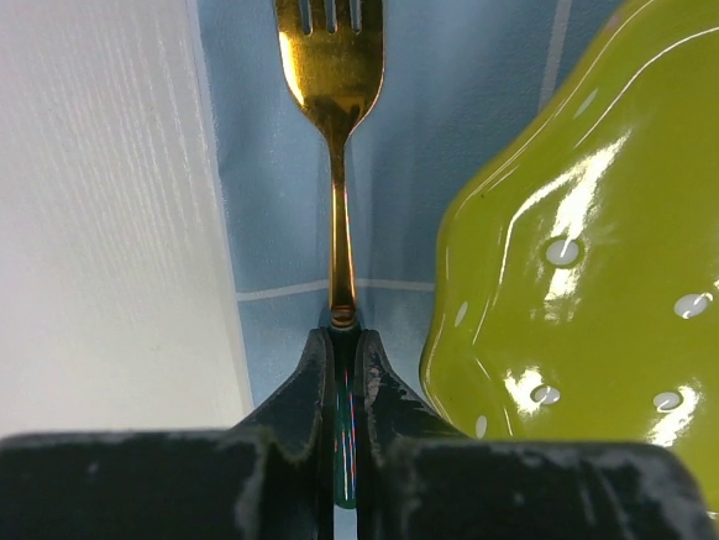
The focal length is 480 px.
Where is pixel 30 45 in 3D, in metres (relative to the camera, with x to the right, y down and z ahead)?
(-0.085, -0.058, 0.122)

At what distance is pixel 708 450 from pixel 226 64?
0.593 ft

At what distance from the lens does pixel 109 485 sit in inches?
1.23

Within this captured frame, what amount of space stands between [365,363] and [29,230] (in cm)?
12.0

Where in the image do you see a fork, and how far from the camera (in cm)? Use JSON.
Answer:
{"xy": [337, 168], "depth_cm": 12.2}

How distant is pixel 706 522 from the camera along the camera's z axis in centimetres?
3.0

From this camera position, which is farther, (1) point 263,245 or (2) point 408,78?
(1) point 263,245

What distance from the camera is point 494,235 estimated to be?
0.117m

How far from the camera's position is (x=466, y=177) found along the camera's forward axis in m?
0.125

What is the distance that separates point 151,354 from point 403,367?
3.63 inches

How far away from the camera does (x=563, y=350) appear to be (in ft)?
0.451

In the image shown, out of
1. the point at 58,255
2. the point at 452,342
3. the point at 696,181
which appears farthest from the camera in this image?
the point at 58,255

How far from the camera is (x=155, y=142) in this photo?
132 millimetres

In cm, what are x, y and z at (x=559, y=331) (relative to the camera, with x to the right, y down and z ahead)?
(5.6, 1.7, 13.4)

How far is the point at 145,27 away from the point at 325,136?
0.051 meters

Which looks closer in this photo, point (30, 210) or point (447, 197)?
point (447, 197)

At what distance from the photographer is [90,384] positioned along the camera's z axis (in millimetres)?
188

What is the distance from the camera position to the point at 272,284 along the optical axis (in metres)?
0.149
